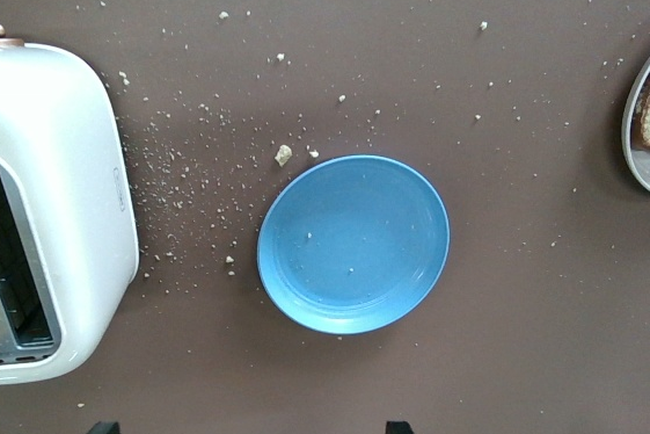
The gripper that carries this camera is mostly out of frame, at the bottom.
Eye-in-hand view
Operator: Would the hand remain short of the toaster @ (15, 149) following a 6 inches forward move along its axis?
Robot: no
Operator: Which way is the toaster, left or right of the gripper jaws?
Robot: Measured against the claw, the toaster lies left.
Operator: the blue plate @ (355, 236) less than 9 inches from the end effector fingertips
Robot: no
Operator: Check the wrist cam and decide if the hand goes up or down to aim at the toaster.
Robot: Per the wrist feed, pointing the jaws at the toaster needs a move up.
